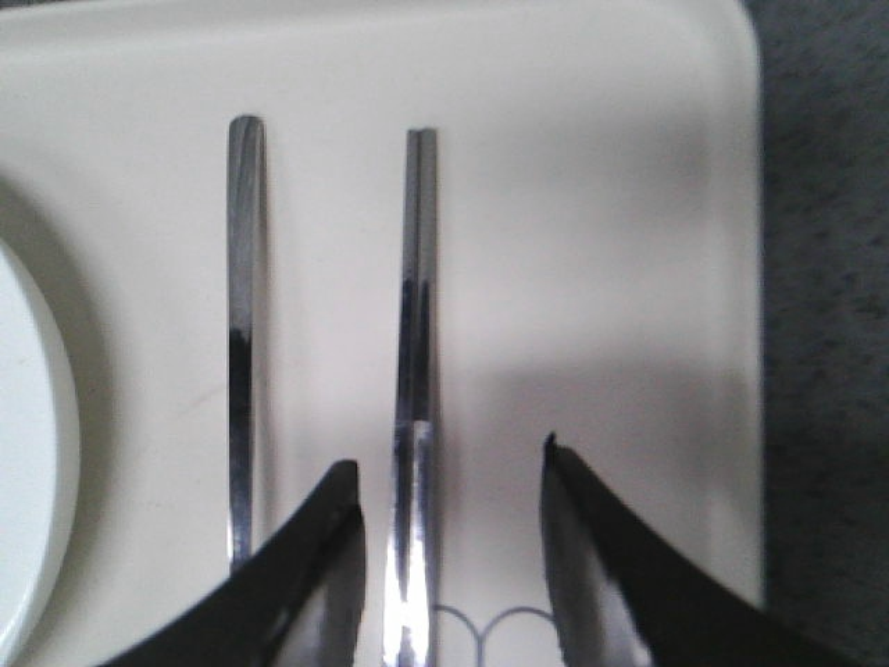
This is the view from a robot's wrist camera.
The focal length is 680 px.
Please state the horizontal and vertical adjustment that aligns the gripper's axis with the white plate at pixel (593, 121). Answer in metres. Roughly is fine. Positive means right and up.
[0.04, 0.06]
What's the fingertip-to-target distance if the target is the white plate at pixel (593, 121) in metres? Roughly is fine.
0.11
